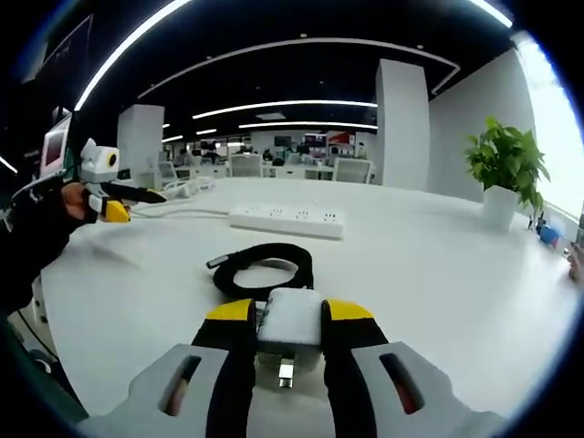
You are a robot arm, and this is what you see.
[request] Given the white charger @ x=290, y=330 and the power strip @ x=287, y=220, return the one closer to the camera.
[reply] the white charger
[request] How do the point at x=213, y=129 and the point at x=163, y=241 compare, which is closer to the camera?
[reply] the point at x=163, y=241
[request] Next: the point at x=142, y=233 or the point at x=160, y=320, which is closer to the camera?
[reply] the point at x=160, y=320
[request] ok so the point at x=424, y=269 and the point at x=410, y=129, which one is further away from the camera in this shot
[reply] the point at x=410, y=129
[request] How far off is the point at x=286, y=360 from whoever took this picture? (in centimeters)
[reply] approximately 8.0 cm
[request] Measure the point at x=142, y=233 to the power strip @ x=287, y=220, straight line. (in centimeters)
[reply] approximately 29.1 cm
[request] For the log: distance between the point at x=424, y=269 and the white charger @ x=290, y=330? (in centimeters)
[reply] approximately 21.9 cm
